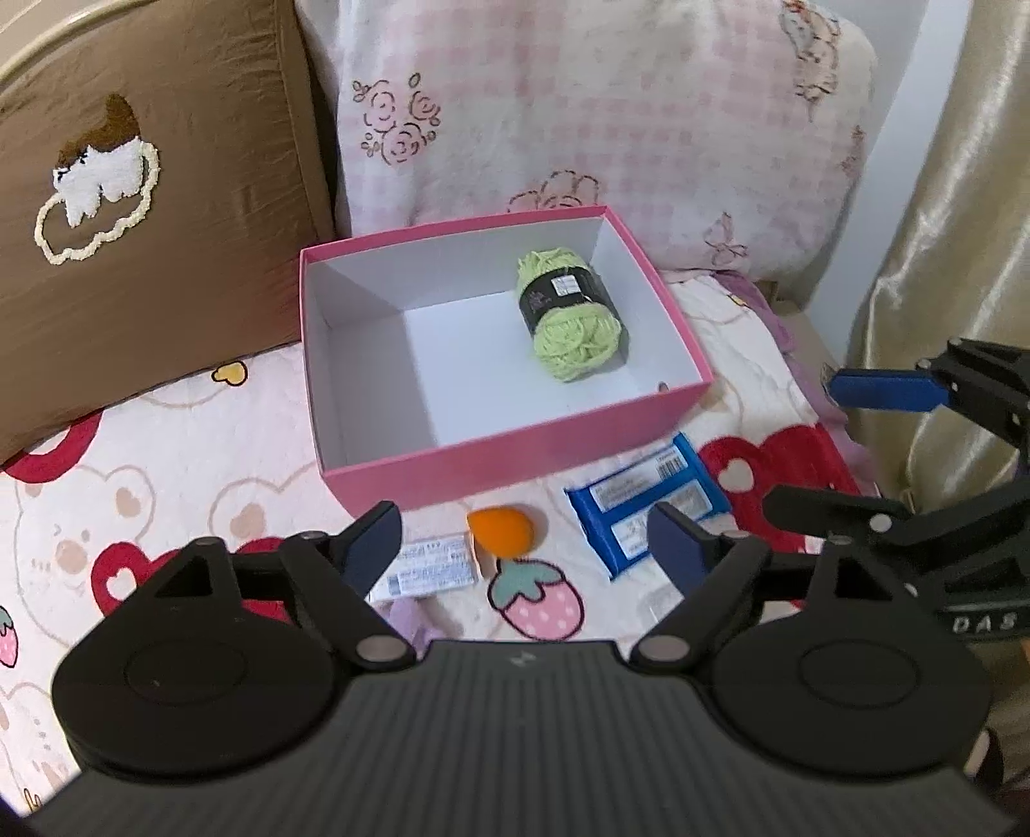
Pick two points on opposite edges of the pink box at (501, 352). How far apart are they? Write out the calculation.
Physical size ≈ 22.4 cm
Edge pixels: (475, 218), (527, 479)
Size in pixels = √((527 - 475)² + (479 - 218)²) = 266 px
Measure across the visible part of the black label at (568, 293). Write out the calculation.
Physical size ≈ 7.4 cm
Edge pixels: (520, 308), (599, 284)
Size in pixels = √((599 - 520)² + (308 - 284)²) = 83 px
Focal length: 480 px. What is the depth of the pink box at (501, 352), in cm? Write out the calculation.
Distance from the camera = focal length × physical size / size in pixels = 480 × 22.4 / 266 = 40.4 cm
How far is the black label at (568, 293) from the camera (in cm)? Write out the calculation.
Distance from the camera = focal length × physical size / size in pixels = 480 × 7.4 / 83 = 42.8 cm
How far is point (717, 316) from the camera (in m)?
0.50
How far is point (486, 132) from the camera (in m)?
0.35
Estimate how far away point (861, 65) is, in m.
0.34
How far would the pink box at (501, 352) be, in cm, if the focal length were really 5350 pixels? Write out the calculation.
Distance from the camera = focal length × physical size / size in pixels = 5350 × 22.4 / 266 = 450.5 cm
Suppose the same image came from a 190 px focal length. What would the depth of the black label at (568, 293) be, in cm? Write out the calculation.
Distance from the camera = focal length × physical size / size in pixels = 190 × 7.4 / 83 = 16.9 cm
